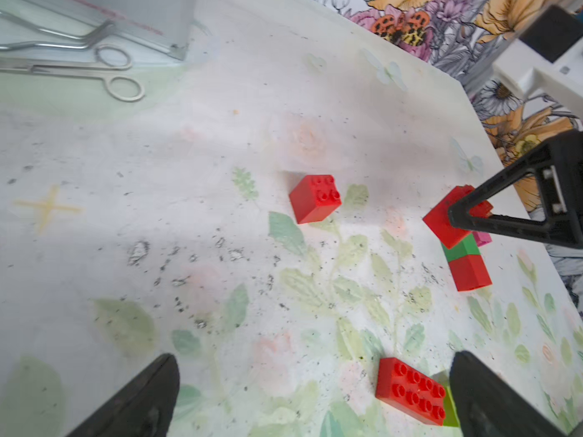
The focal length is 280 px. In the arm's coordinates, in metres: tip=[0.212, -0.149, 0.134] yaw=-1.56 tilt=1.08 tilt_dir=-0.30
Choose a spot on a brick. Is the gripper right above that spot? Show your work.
Brick: pixel (314, 195)
Going straight down, the gripper lands at: (222, 379)
Error right in the image ≈ 0.051 m
Error up in the image ≈ 0.138 m
Image right, in the arm's axes = (cos(yaw), sin(yaw)) = (cos(-1.56), sin(-1.56)) = (0.011, -1.000)
Image up, in the arm's axes = (-sin(yaw), cos(yaw)) = (1.000, 0.011)
Move = error right · image right + error up · image up = 0.051 · (0.011, -1.000) + 0.138 · (1.000, 0.011) = (0.139, -0.049) m
Target = tip + move = (0.212, -0.149) + (0.139, -0.049) = (0.351, -0.198) m
Distance to move = √(0.139² + (-0.049)²) = 0.147 m
Lined up (within 0.02 m)? 0.147 ≥ 0.02, so no
